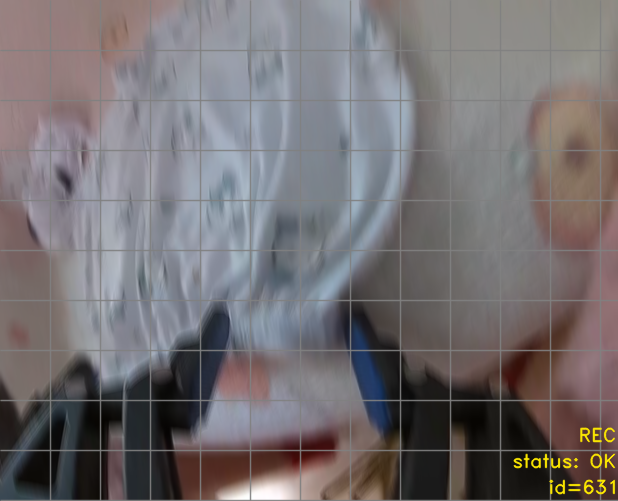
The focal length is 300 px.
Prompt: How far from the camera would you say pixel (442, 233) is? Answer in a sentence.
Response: The camera is separated from pixel (442, 233) by 0.130 metres.

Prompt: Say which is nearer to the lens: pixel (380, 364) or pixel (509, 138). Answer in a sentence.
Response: In this photo, of pixel (380, 364) and pixel (509, 138), the one closer to the camera is pixel (380, 364).

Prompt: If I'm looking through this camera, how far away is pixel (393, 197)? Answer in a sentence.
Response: Pixel (393, 197) sits 0.121 metres from the camera.

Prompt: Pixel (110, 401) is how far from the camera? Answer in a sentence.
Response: From where the picture was taken, pixel (110, 401) is about 0.064 metres away.

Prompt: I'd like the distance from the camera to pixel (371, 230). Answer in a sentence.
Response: The distance between the lens and pixel (371, 230) is 0.125 metres.

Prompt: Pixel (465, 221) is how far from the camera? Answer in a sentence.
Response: The camera depth at pixel (465, 221) is 0.128 metres.

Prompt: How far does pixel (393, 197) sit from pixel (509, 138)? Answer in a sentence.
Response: The actual distance between pixel (509, 138) and pixel (393, 197) is close to 0.068 metres.

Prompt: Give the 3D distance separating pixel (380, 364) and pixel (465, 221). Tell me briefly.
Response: Straight-line distance, pixel (380, 364) to pixel (465, 221): 0.083 metres.

